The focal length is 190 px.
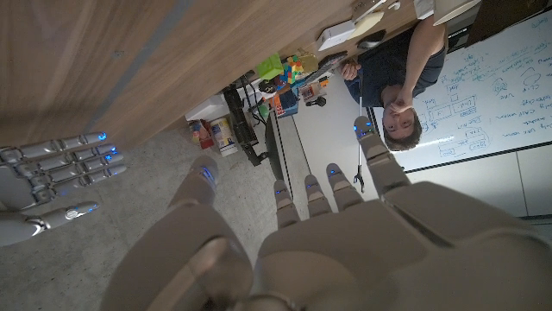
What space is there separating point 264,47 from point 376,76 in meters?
0.971

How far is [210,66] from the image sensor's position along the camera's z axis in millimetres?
393

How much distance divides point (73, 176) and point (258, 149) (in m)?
1.354

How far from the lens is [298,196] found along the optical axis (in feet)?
6.845

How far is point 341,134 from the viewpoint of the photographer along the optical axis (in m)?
2.199

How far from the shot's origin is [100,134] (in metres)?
0.368

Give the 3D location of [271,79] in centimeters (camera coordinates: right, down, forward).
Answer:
(-2.2, -30.8, 75.5)

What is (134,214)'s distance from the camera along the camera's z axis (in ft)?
2.512

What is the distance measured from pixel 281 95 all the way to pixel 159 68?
0.794 metres

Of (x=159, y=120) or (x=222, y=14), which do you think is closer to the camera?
(x=222, y=14)

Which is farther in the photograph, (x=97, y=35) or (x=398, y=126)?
(x=398, y=126)

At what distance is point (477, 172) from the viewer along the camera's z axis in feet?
5.693

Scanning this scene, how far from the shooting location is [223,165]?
1231 millimetres

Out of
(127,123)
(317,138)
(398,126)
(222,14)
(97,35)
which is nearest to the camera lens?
(97,35)

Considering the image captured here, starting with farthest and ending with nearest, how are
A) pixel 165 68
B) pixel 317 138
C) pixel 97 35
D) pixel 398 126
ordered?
1. pixel 317 138
2. pixel 398 126
3. pixel 165 68
4. pixel 97 35

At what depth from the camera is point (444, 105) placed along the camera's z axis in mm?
1495

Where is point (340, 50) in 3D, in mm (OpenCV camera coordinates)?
(264, -438, 798)

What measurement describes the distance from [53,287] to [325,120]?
2.239 metres

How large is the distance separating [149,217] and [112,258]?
17.1 cm

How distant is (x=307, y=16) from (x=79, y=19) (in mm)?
328

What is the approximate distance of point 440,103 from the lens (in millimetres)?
1504

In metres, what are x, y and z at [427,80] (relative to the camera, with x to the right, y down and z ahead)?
(0.808, -0.415, 1.026)

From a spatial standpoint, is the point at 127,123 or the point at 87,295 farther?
the point at 87,295
